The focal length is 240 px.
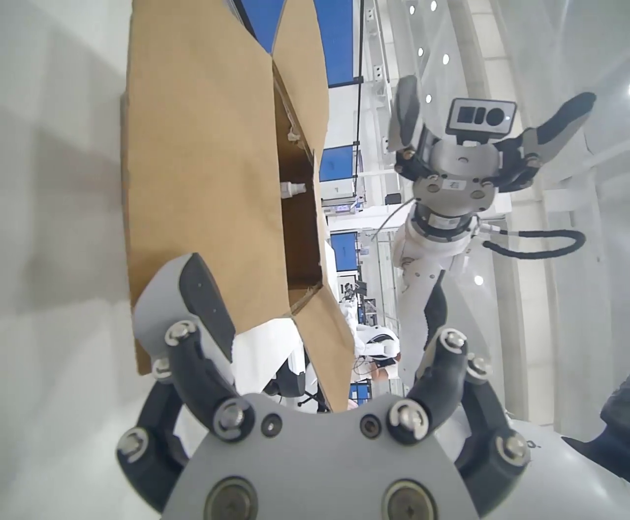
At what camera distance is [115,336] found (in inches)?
8.13

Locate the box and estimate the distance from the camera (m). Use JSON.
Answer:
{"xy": [197, 147], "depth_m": 0.130}

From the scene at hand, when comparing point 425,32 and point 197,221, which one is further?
point 425,32

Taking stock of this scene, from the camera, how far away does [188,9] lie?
12.3cm

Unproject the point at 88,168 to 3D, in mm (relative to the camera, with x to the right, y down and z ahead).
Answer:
(-205, -80, 194)

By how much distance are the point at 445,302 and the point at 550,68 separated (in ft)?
18.161

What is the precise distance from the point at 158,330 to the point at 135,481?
4.1 centimetres

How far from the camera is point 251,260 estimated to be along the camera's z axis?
0.168m

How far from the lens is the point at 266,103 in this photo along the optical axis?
0.196 m

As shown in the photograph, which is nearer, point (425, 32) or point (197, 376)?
point (197, 376)

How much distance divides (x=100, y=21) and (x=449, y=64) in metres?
6.737

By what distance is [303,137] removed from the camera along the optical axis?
1.165 ft

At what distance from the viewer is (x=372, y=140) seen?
570.2 centimetres

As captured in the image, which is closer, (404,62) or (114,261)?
(114,261)

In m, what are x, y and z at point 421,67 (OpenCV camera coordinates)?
(2.341, -4.515, 5.261)

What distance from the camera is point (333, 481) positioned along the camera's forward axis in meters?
0.047

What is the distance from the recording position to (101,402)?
18.7cm

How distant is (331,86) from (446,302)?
126.57 inches
